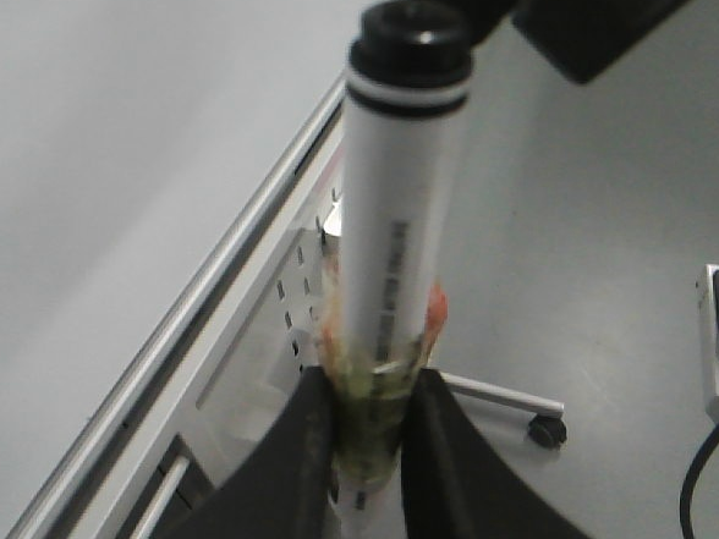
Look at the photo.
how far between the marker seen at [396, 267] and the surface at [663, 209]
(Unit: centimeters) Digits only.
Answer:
152.9
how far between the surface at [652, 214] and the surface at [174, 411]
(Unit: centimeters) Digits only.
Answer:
134.7
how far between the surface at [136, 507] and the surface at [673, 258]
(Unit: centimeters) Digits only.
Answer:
128.1
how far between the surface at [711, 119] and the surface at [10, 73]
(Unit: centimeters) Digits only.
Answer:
181.5
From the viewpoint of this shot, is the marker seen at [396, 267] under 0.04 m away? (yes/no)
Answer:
No
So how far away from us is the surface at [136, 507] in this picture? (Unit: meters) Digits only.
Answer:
0.358
